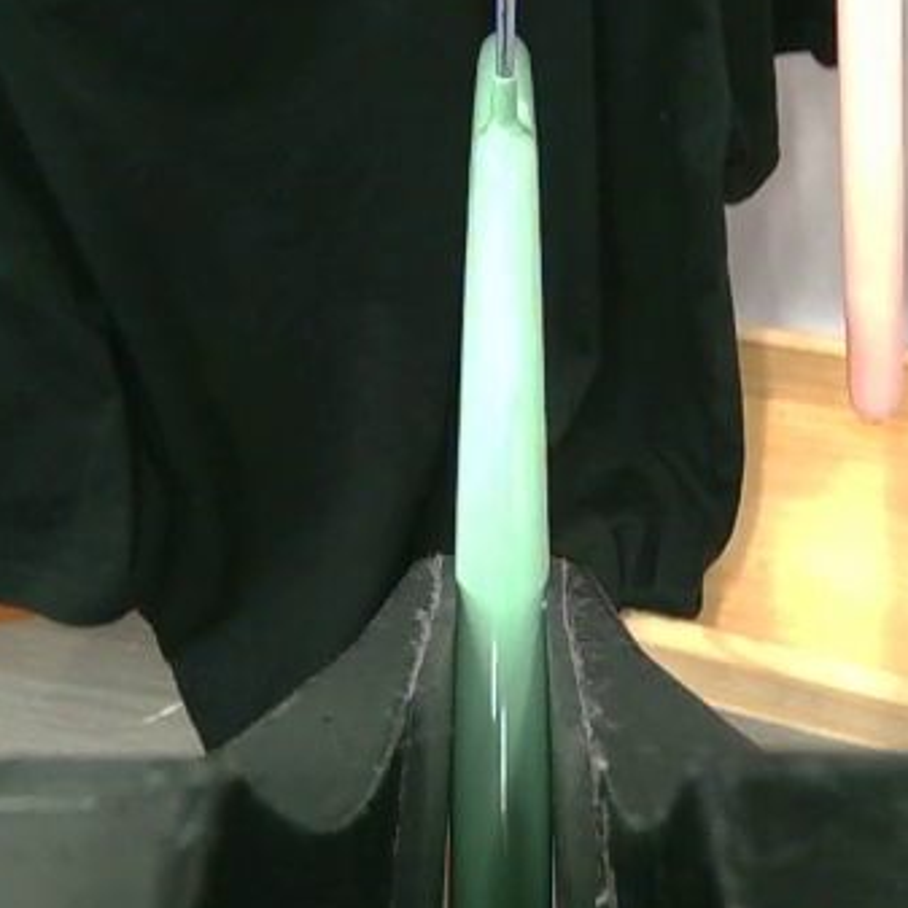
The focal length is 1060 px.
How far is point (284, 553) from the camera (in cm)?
51.9
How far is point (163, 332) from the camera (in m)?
0.424
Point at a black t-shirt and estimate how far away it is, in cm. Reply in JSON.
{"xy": [74, 98], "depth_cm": 36.5}
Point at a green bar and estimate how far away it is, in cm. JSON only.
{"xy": [505, 890], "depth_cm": 10.7}
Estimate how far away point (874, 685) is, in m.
0.500
